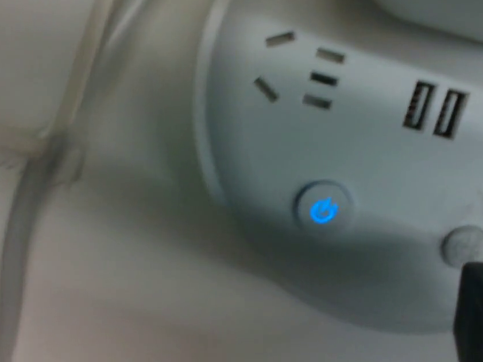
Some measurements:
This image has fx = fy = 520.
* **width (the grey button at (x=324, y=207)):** 0.018 m
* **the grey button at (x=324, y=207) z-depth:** 0.160 m
